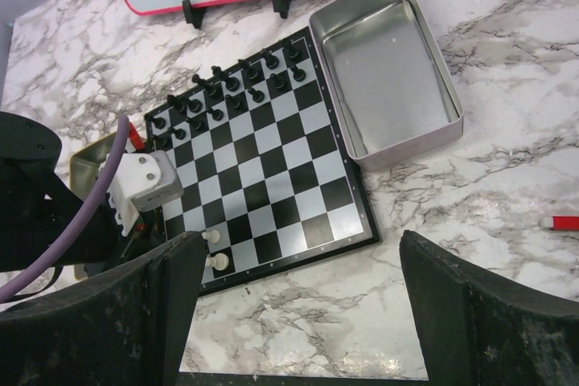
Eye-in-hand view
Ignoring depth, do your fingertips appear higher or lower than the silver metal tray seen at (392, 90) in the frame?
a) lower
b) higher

a

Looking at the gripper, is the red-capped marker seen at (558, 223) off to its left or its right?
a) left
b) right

b

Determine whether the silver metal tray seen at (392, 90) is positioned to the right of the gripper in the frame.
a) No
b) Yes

b

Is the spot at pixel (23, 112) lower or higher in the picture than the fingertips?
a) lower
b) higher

b

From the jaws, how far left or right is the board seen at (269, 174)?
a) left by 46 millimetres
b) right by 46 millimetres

a

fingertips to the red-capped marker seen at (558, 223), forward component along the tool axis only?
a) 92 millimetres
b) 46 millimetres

a

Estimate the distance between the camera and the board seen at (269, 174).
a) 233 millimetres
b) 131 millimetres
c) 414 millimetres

c

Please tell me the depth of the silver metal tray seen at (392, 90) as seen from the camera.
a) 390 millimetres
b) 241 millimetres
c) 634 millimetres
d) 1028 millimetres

a

